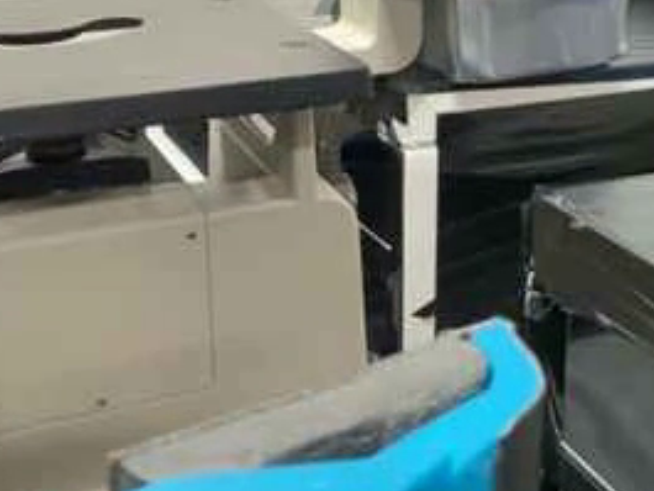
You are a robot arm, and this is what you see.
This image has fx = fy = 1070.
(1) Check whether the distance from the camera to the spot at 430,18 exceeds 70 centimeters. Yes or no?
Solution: No.
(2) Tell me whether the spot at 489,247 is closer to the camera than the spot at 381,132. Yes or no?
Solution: No.
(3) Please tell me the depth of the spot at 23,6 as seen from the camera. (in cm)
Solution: ~45.1 centimeters.
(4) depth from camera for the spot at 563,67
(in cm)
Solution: ~43.7 centimeters.
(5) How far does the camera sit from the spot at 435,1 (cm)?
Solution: ~42.3 centimeters.
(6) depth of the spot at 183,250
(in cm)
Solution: ~39.4 centimeters.
